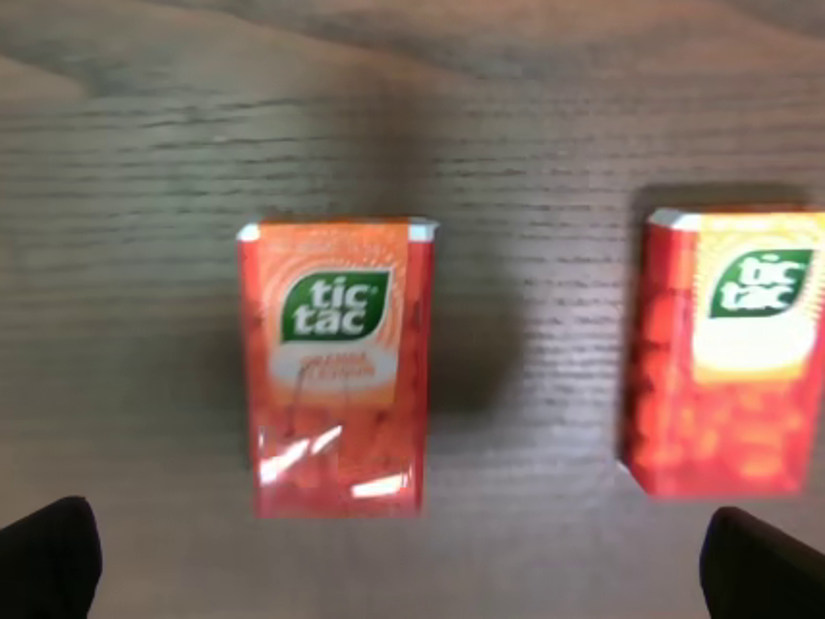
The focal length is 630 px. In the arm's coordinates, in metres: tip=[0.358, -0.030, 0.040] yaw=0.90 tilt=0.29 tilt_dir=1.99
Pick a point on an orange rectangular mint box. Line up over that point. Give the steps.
Orange rectangular mint box: at (333, 273)
Going straight down, the gripper lands at: (375, 446)
Error right in the image ≈ -0.008 m
Error up in the image ≈ 0.037 m
Image right, in the arm's axes = (cos(yaw), sin(yaw)) = (cos(0.90), sin(0.90)) = (0.622, 0.783)
Image up, in the arm's axes = (-sin(yaw), cos(yaw)) = (-0.783, 0.622)
Move = error right × image right + error up × image up = -0.008 × (0.622, 0.783) + 0.037 × (-0.783, 0.622) = (-0.034, 0.017) m
Goal = tip + move = (0.358, -0.030) + (-0.034, 0.017) = (0.324, -0.013) m
Distance to move = √((-0.034)² + 0.017²) = 0.038 m
Lined up before the move (within 0.02 m)? 0.038 ≥ 0.02, so no
